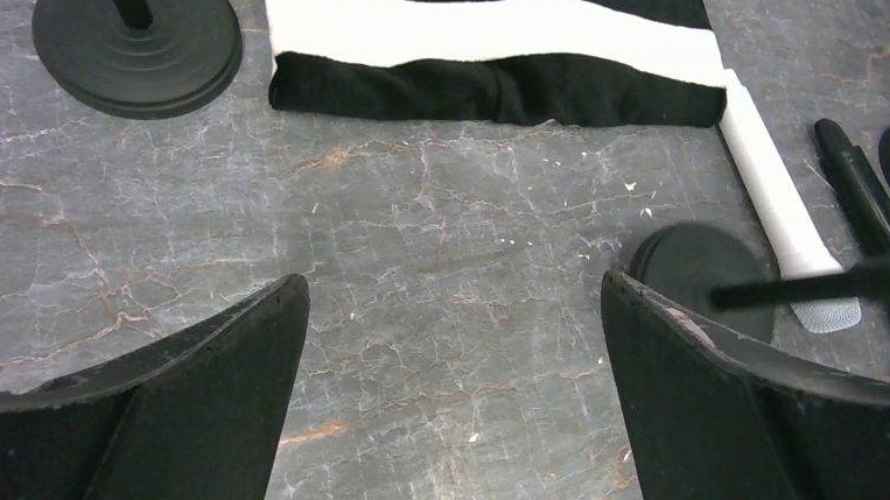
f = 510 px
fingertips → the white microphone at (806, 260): 36.9 cm
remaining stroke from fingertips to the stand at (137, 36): 19.4 cm
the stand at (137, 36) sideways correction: left: 18.8 cm
